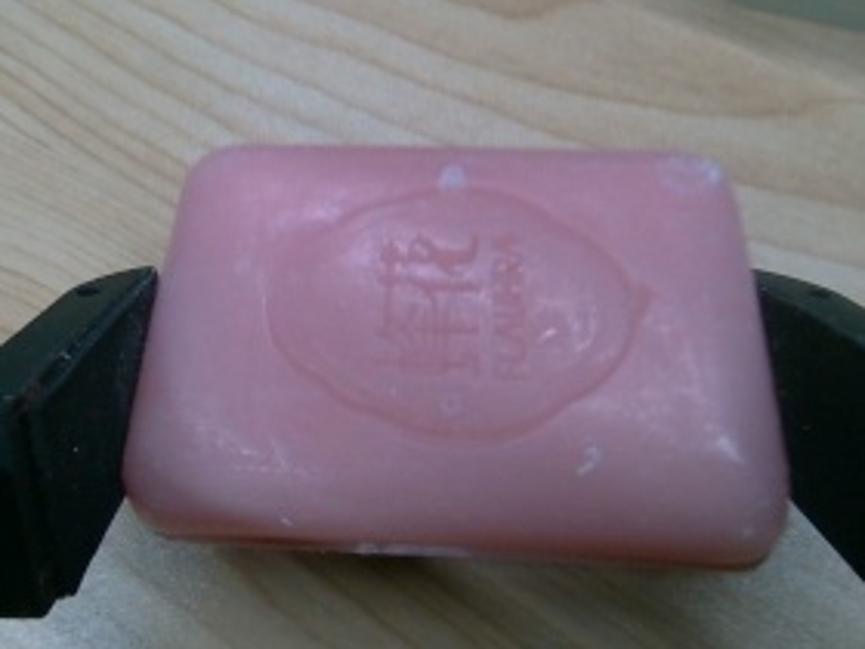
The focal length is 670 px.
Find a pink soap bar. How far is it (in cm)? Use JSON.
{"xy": [452, 356], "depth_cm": 7.3}
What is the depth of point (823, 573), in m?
0.092
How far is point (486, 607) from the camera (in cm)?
9.3
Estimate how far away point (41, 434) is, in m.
0.063
